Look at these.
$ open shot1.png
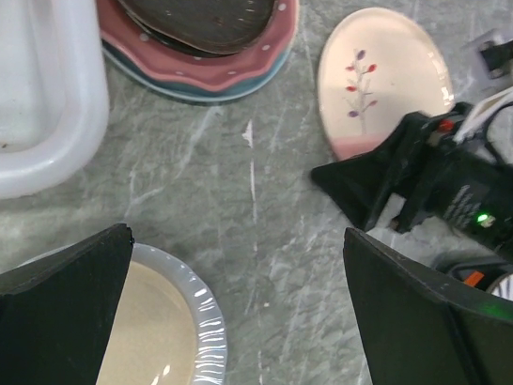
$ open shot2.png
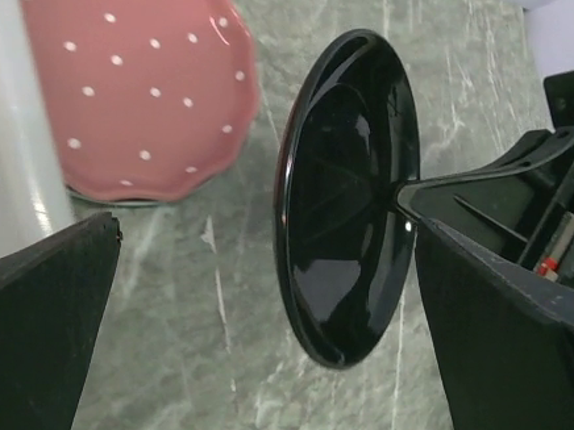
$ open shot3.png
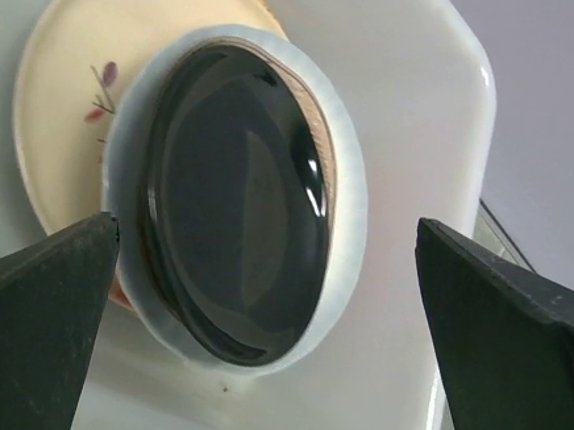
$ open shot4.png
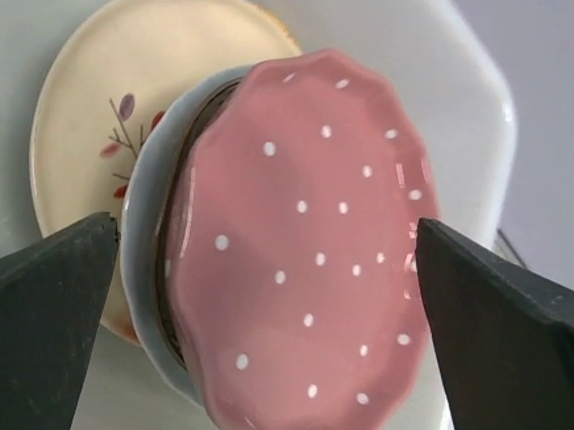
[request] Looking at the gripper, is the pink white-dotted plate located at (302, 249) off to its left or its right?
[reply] The pink white-dotted plate located at (302, 249)? right.
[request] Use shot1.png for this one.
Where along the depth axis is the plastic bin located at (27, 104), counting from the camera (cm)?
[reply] Roughly 26.1 cm.
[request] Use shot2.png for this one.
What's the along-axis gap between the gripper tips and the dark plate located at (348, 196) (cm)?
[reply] About 7.4 cm along the axis.
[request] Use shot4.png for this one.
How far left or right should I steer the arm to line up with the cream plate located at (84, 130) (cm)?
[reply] 9.4 cm to the left, approximately.
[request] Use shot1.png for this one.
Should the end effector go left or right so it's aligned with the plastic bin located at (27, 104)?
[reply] Confirmed: left.
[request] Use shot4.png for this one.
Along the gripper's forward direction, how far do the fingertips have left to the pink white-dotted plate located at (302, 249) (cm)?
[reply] 4.7 cm more.
